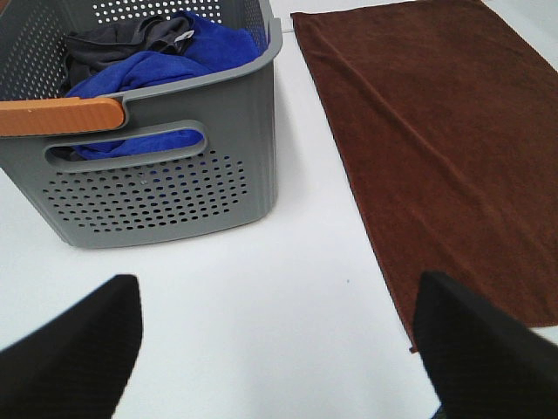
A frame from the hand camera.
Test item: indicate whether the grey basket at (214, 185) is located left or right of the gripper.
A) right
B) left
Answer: B)
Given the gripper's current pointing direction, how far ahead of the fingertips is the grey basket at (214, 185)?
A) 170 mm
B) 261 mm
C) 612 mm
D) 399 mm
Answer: B)
